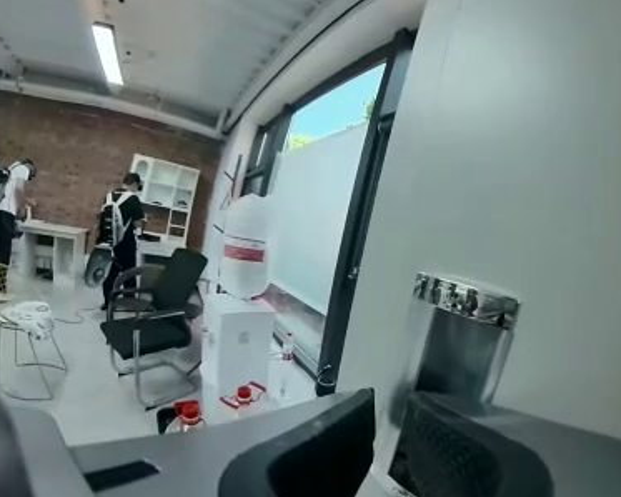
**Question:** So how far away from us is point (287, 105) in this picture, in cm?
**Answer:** 276.2 cm

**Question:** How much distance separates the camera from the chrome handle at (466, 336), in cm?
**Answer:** 8.5 cm

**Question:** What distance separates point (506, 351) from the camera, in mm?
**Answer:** 69 mm

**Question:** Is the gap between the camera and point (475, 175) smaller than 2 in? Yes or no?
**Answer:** no

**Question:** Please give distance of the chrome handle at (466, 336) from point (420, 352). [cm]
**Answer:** 2.6 cm

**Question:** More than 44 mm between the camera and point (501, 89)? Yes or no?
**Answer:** yes

